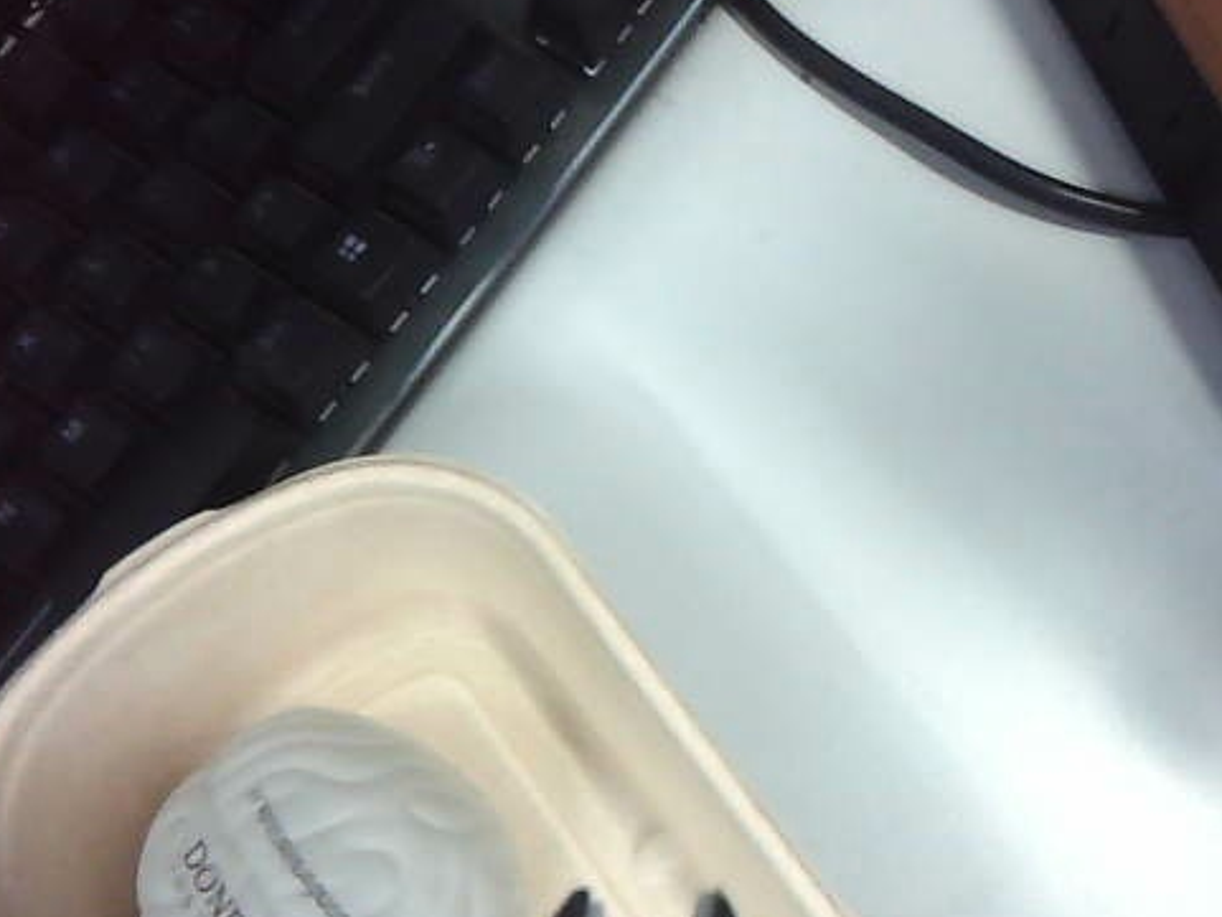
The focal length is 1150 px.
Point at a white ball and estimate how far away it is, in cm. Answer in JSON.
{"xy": [329, 892], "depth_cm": 18.5}
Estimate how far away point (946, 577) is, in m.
0.256
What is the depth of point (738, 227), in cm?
28.1
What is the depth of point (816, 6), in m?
0.301
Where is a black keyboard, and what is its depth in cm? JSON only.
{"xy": [262, 102], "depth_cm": 24.0}
